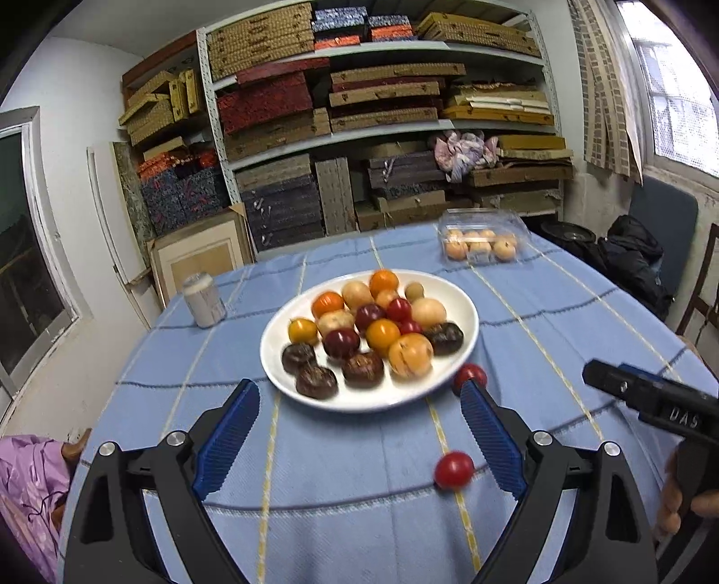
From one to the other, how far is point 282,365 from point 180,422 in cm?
15.8

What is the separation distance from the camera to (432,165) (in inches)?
49.04

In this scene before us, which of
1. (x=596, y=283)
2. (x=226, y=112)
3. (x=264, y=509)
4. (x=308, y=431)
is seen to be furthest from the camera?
(x=226, y=112)

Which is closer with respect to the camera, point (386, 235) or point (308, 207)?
point (386, 235)

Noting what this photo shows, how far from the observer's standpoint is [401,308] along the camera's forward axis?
31.4 cm

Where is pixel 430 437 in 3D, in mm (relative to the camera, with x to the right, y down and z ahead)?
(61, 116, 219)

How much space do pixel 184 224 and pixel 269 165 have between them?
59.4 centimetres

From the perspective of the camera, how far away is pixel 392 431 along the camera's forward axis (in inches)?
9.16

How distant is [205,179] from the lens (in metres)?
1.22

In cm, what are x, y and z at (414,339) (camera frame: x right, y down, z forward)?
(5.2, 3.3, 26.5)

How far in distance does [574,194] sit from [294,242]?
5.676ft

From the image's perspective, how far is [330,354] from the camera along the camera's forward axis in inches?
11.57

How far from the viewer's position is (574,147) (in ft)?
3.51

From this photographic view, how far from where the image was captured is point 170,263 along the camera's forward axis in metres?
1.25

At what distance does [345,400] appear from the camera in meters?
0.26

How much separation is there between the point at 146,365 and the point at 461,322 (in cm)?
49.8

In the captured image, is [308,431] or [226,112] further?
[226,112]

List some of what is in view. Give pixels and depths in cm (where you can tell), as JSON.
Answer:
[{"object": "jacket", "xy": [637, 256]}, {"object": "white oval plate", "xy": [287, 382]}, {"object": "grey can", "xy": [205, 298], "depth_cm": 42.3}]
